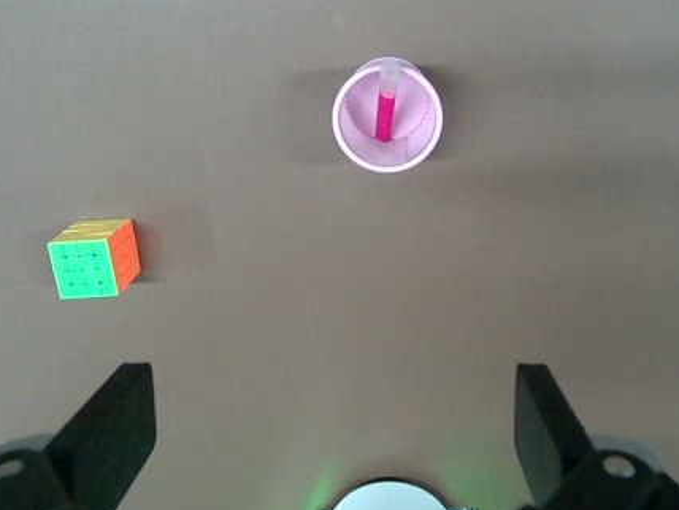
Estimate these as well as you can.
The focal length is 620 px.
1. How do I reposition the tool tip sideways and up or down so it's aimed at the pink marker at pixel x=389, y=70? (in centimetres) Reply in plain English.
The sideways and vertical offset from the gripper's axis to the pink marker at pixel x=389, y=70 is 2.2 centimetres right and 11.1 centimetres up.
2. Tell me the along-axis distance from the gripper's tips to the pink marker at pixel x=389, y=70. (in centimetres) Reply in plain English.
Projected onto the approach axis, the distance from the fingertips to the pink marker at pixel x=389, y=70 comes to 33.5 centimetres.
